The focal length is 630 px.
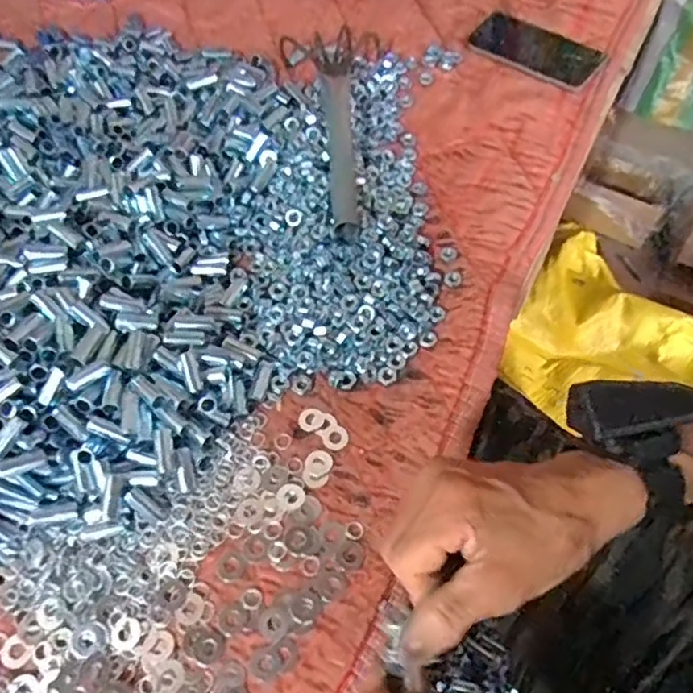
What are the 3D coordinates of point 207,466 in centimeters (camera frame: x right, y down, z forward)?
(-10.9, 9.5, 49.4)

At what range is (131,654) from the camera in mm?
430

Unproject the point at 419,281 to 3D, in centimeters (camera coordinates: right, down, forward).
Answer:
(6.7, -5.9, 57.7)

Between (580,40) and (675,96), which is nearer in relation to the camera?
(580,40)

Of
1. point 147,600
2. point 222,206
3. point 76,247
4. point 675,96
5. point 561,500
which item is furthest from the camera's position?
point 675,96

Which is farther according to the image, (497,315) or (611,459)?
(497,315)

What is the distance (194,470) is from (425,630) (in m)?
0.241

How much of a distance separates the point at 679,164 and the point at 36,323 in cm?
105.9

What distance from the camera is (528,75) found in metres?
0.702

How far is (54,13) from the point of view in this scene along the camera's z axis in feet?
2.476

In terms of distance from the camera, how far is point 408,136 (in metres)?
0.677

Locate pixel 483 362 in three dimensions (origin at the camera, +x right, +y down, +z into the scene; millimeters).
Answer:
(121, 14, 558)

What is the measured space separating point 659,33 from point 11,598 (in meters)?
1.024

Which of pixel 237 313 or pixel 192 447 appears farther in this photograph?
pixel 237 313

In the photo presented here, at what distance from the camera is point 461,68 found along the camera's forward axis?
71.8cm

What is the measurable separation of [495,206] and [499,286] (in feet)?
0.312

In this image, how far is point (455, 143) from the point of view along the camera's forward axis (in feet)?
2.202

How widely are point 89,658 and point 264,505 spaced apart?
154mm

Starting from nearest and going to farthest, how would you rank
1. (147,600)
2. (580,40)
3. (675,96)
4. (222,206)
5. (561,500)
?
(561,500)
(147,600)
(222,206)
(580,40)
(675,96)

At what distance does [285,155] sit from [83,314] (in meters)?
0.254

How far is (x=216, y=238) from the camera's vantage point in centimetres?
60.8

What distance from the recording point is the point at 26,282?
519 millimetres

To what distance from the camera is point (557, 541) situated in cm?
31.8
